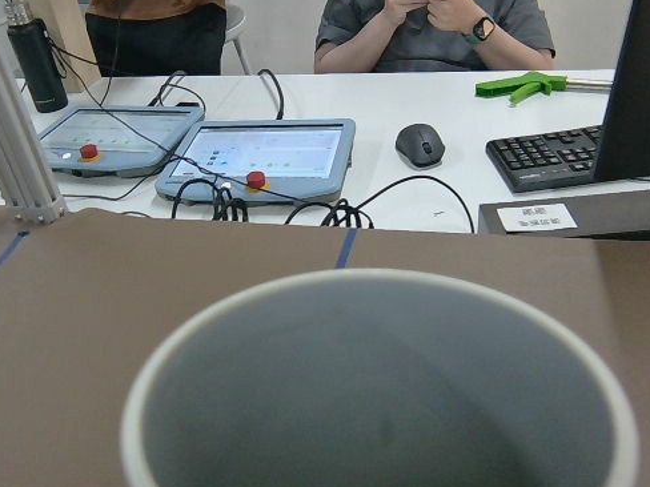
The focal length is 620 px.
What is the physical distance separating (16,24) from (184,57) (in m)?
0.489

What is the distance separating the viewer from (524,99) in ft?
3.721

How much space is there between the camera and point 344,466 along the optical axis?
0.159 m

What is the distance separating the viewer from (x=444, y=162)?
0.982 metres

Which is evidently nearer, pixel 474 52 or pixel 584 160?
pixel 584 160

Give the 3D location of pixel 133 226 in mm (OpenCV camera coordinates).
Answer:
(-231, -20, 742)

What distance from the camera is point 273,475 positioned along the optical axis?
5.98 inches

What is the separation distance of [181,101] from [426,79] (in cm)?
50.3

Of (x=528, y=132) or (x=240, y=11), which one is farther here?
(x=240, y=11)

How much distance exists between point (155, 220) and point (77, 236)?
9.2cm

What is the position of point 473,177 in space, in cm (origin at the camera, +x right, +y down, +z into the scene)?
(22.7, -10.1, 94.2)

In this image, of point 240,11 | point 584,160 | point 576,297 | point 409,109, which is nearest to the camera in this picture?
point 576,297

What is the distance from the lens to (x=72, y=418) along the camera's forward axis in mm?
519

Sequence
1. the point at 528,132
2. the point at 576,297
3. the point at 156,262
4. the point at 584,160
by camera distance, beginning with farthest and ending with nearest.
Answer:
the point at 528,132 > the point at 584,160 > the point at 156,262 > the point at 576,297

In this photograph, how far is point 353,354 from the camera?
14.8cm

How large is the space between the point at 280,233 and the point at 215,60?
1.152m

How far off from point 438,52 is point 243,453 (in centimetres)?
135.2

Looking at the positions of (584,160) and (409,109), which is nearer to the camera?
(584,160)

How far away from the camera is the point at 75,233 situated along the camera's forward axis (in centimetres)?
74.1

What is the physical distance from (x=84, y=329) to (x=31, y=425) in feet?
0.366

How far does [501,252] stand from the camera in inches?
24.93

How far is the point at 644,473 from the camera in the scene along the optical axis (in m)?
0.433

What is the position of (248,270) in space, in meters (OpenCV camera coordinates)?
(-0.081, 0.029, 0.653)
